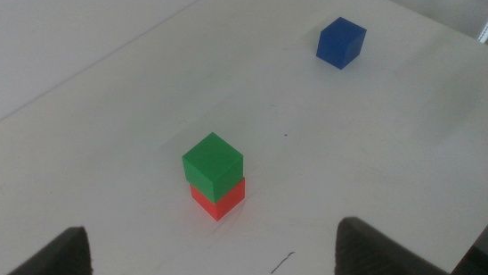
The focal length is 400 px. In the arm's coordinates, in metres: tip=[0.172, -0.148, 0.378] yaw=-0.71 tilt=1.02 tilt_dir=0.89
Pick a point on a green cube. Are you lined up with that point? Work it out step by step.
Green cube: pixel (214, 159)
Spot straight below the gripper: below the picture
Error right in the picture ~ -0.006 m
Error up in the picture ~ 0.222 m
Picture right, in the arm's axes = (cos(yaw), sin(yaw)) = (cos(-0.71), sin(-0.71)) = (0.758, -0.652)
Picture up, in the arm's axes = (-sin(yaw), cos(yaw)) = (0.652, 0.758)
Move = error right * picture right + error up * picture up = -0.006 * (0.758, -0.652) + 0.222 * (0.652, 0.758) = (0.140, 0.172) m
Goal = tip + move = (0.172, -0.148) + (0.140, 0.172) = (0.312, 0.024) m
Length of the move = sqrt(0.140**2 + 0.172**2) = 0.222 m
Lined up (within 0.02 m)? 0.222 >= 0.02, so no
